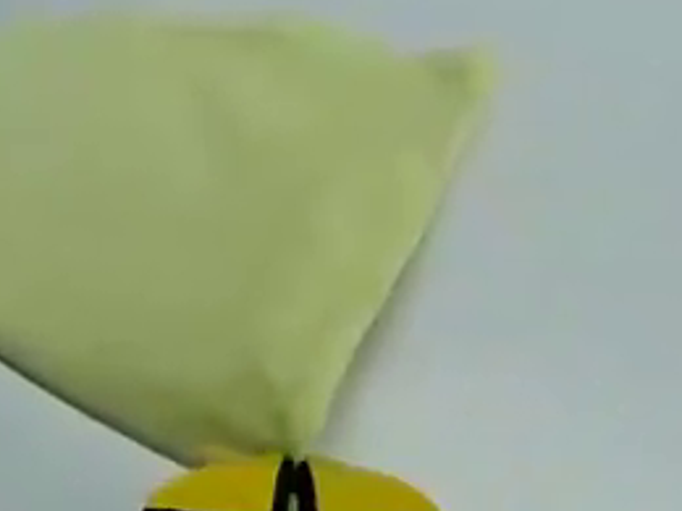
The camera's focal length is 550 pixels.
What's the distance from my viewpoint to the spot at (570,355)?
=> 5.4 in
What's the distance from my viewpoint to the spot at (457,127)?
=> 8.1 in
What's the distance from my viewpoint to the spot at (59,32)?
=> 12.5 in
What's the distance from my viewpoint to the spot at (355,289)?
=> 6.1 in
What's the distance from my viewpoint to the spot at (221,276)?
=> 6.4 in
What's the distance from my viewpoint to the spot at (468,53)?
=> 10.1 in
